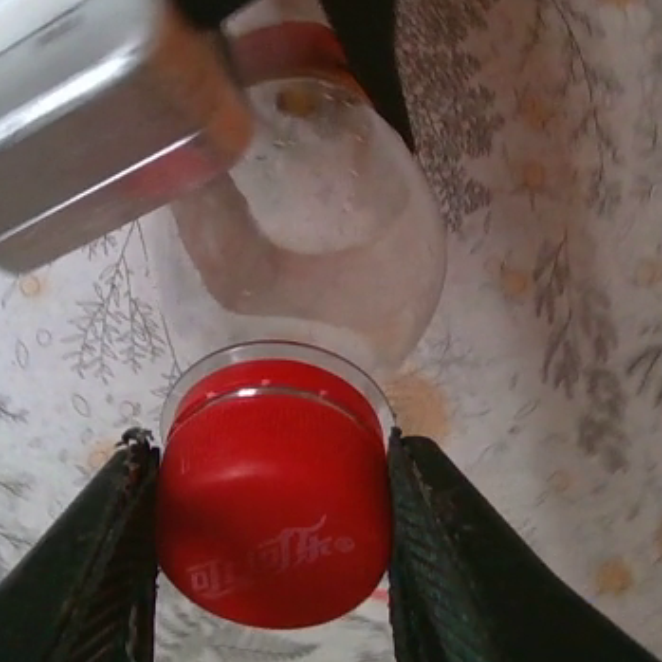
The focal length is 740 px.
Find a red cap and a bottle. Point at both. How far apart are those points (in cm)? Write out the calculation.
Red cap: at (274, 490), depth ≈ 8.2 cm
Bottle: at (298, 266), depth ≈ 13.8 cm
Offset in the image plane ≈ 2.3 cm
Depth offset = 13.8 - 8.2 = 5.6 cm
Straight-line distance = √(offset in the image plane² + depth offset²) = √(2.3² + 5.6²) = 6.1 cm
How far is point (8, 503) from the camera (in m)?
0.302
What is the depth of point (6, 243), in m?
0.090
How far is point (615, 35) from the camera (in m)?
0.323
